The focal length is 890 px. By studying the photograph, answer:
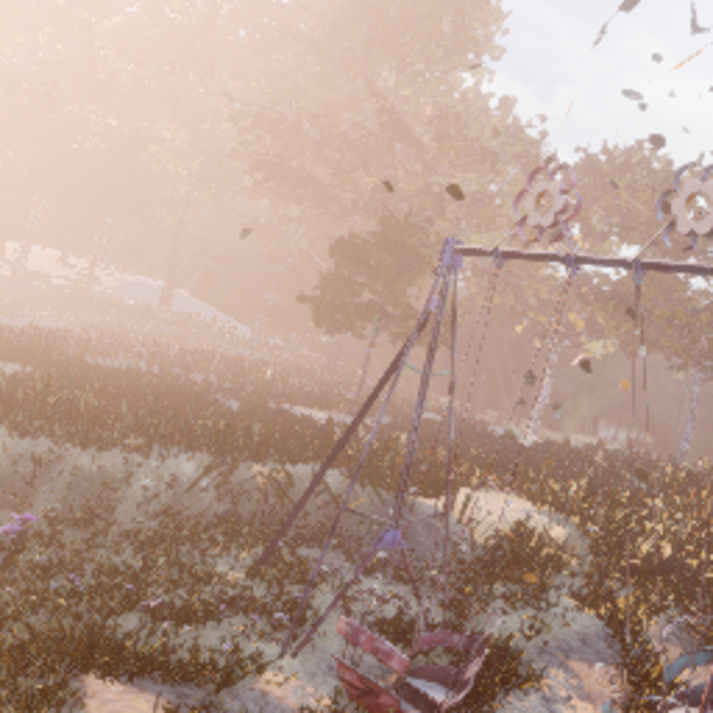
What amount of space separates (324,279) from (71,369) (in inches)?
438

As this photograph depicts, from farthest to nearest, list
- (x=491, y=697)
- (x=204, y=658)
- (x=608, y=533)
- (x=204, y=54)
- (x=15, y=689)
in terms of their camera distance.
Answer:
(x=204, y=54)
(x=608, y=533)
(x=491, y=697)
(x=204, y=658)
(x=15, y=689)

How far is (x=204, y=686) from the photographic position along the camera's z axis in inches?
455

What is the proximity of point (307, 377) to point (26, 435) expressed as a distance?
33.5 metres

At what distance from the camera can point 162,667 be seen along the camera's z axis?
11.4m

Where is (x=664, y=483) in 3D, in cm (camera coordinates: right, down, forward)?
(1024, 410, 2881)

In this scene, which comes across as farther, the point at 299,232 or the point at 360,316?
the point at 299,232

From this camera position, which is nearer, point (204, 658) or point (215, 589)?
point (204, 658)

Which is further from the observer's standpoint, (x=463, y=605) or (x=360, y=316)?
(x=360, y=316)

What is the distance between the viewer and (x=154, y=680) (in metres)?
11.5

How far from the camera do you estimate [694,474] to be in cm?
2830

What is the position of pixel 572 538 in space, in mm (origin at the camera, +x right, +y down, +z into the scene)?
(5189, 4220, 21042)

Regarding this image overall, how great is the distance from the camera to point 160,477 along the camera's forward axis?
19.2 m

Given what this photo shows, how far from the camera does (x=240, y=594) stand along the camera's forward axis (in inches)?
555

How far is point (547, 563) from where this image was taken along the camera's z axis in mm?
18550

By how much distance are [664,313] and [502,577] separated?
31.1 meters

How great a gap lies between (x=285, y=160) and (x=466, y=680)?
40.9m

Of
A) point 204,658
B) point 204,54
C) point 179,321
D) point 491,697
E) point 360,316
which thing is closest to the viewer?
point 204,658

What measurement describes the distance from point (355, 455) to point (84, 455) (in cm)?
734

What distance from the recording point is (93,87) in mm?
60064

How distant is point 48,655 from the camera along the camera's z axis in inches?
435

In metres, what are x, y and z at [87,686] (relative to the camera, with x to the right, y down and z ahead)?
(-2.93, 3.66, 11.06)

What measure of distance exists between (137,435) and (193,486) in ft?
7.84
